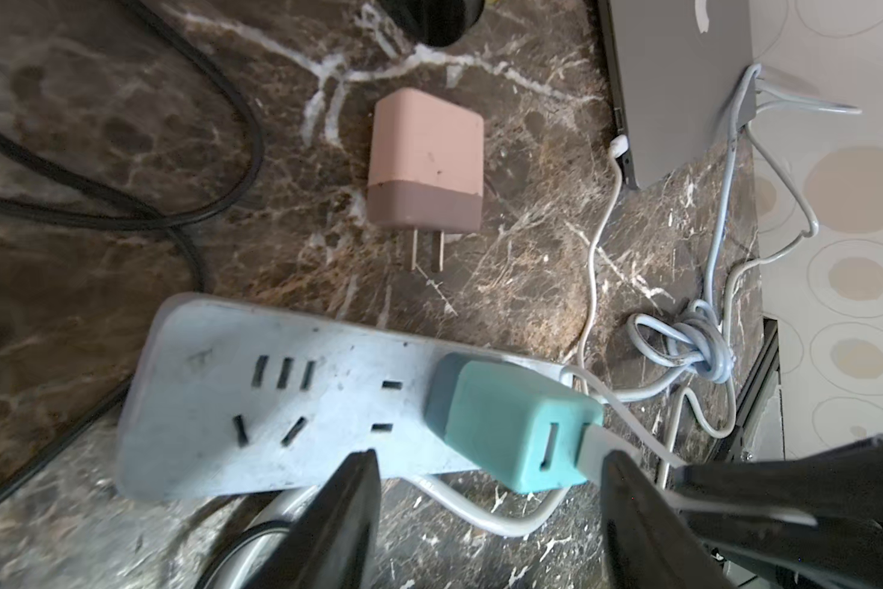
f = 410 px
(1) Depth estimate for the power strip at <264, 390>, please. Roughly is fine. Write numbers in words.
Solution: one hundred seven millimetres
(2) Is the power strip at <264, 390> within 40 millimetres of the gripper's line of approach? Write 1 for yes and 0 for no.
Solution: 0
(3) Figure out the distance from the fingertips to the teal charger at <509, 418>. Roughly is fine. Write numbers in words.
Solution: twenty-two millimetres
